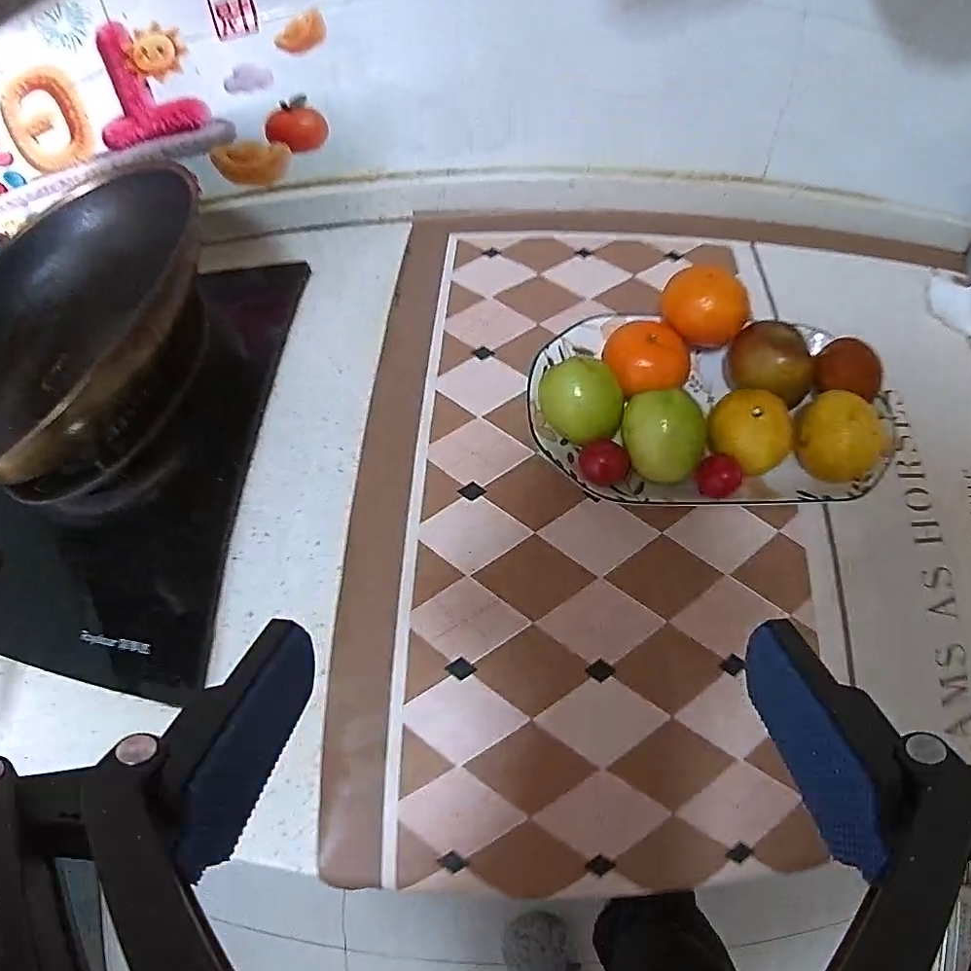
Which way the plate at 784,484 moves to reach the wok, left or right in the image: left.
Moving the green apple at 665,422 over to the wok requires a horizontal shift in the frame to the left.
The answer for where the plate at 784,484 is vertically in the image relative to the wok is down.
